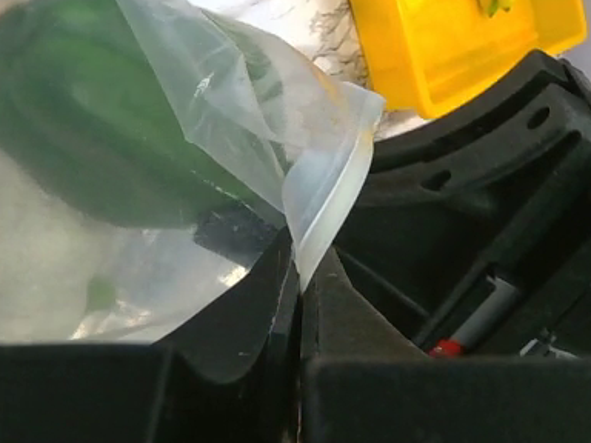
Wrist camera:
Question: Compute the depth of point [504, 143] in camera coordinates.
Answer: 16.3 cm

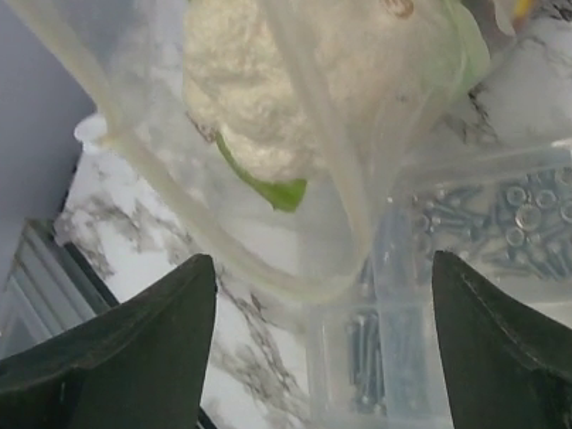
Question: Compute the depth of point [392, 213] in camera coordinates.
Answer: 31.6 cm

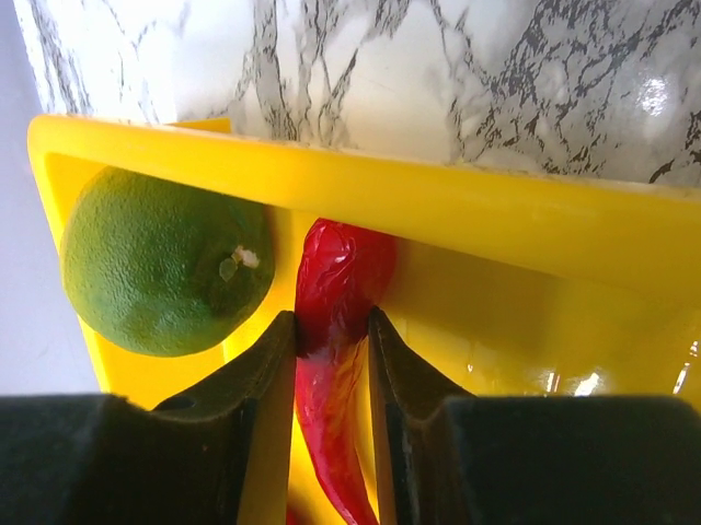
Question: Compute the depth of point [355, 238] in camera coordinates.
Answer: 12.9 cm

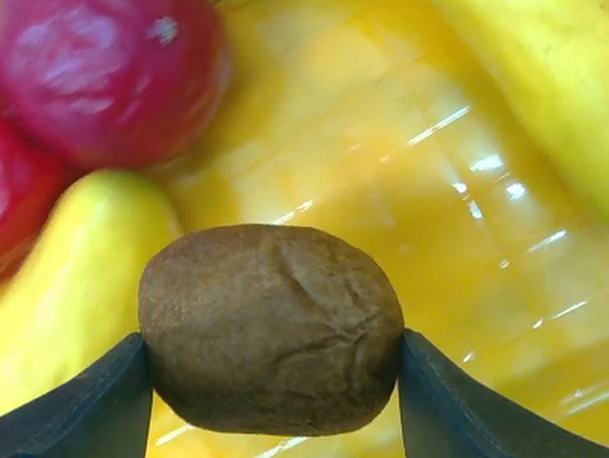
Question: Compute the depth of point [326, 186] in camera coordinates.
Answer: 22.1 cm

